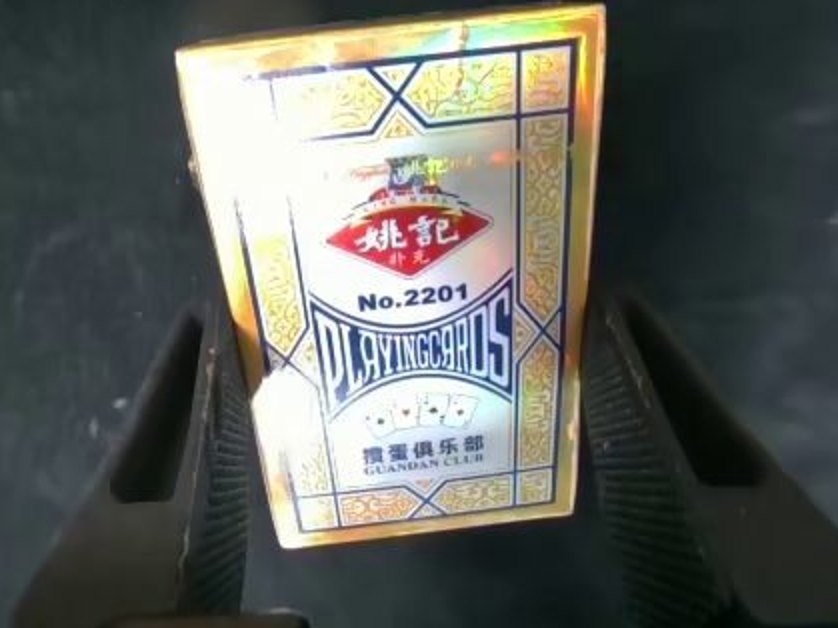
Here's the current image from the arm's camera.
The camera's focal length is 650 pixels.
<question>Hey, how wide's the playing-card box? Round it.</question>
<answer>6 cm.</answer>
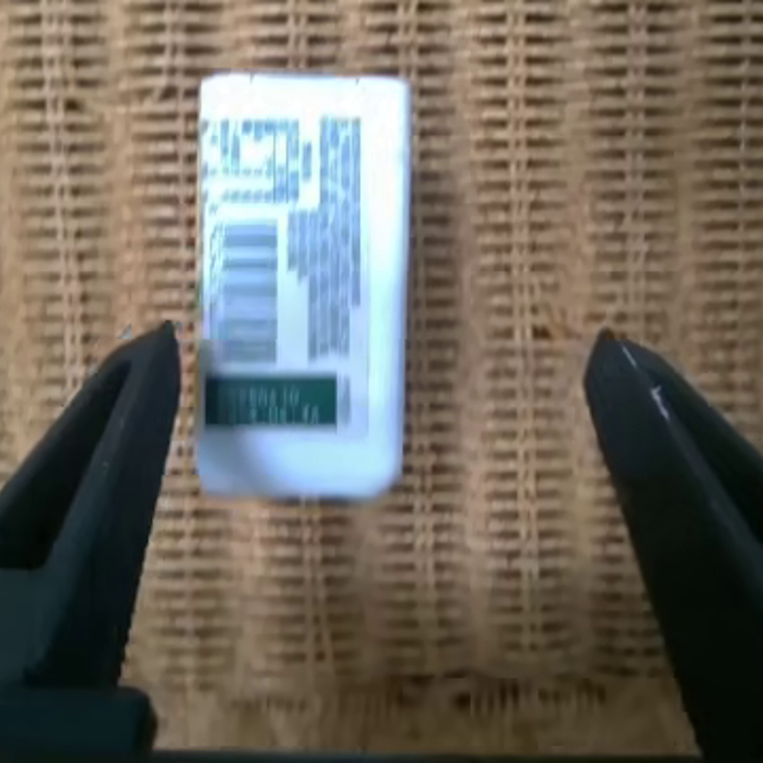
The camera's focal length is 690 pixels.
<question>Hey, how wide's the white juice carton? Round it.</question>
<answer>4 cm.</answer>
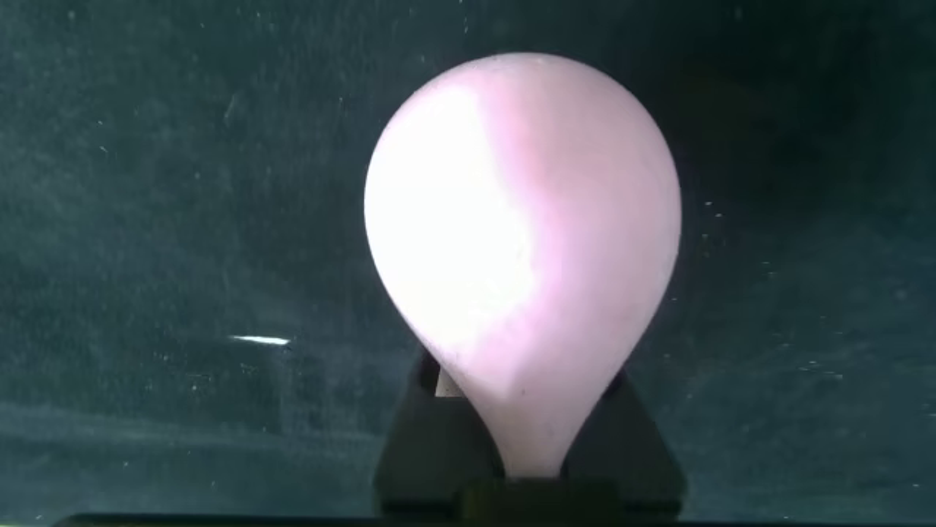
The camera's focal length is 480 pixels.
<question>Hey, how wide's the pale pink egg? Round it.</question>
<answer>6 cm.</answer>
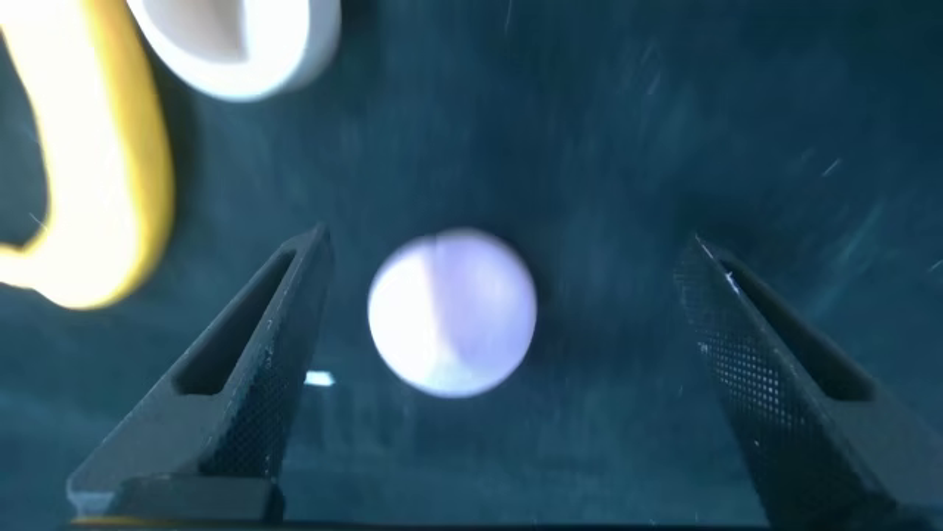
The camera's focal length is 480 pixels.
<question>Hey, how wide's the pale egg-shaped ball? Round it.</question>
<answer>7 cm.</answer>
